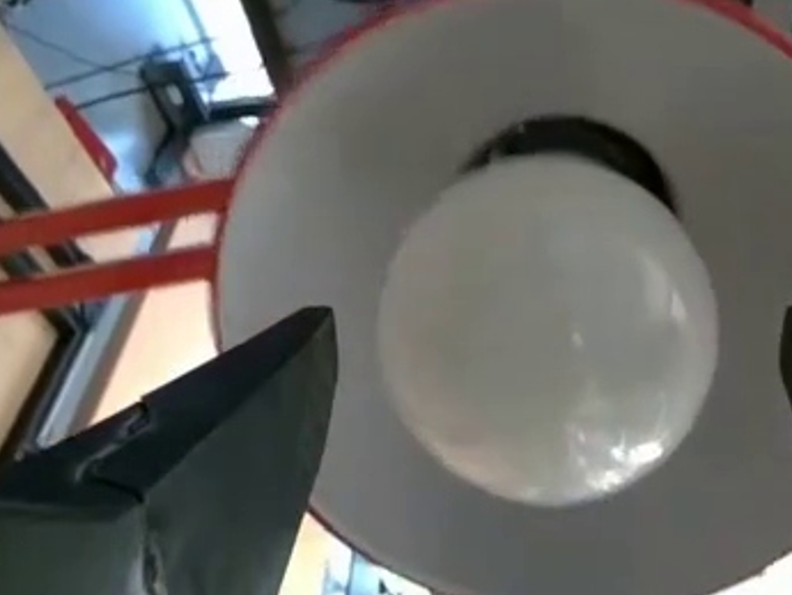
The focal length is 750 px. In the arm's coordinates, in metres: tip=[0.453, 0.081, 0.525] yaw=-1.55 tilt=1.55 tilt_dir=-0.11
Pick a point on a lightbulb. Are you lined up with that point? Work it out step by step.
Lightbulb: at (547, 334)
Spot straight below the gripper: left of the image
Error right in the image ≈ 0.014 m
Error up in the image ≈ 0.020 m
Image right, in the arm's axes = (cos(yaw), sin(yaw)) = (cos(-1.55), sin(-1.55)) = (0.021, -1.000)
Image up, in the arm's axes = (-sin(yaw), cos(yaw)) = (1.000, 0.021)
Move = error right · image right + error up · image up = 0.014 · (0.021, -1.000) + 0.020 · (1.000, 0.021) = (0.020, -0.014) m
Target = tip + move = (0.453, 0.081) + (0.020, -0.014) = (0.473, 0.067) m
Distance to move = √(0.020² + (-0.014)²) = 0.024 m
Lined up (within 0.02 m)? 0.024 ≥ 0.02, so no
